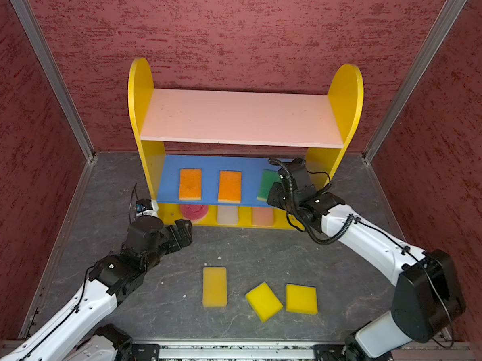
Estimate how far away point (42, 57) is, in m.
0.924
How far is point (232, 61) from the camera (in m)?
0.950
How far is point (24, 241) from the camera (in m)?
0.857
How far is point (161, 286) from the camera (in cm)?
88.0
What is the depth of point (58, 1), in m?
0.821
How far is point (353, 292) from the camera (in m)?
0.873
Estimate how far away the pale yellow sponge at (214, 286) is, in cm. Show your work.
Edge pixels: (214, 266), (214, 307)
Real size ≈ 11.8 cm
Apparent size = 307 - 266 = 41 px
Focal length ≈ 290 px
Depth = focal length * real size / apparent size = 290 * 11.8 / 41 = 83.5 cm
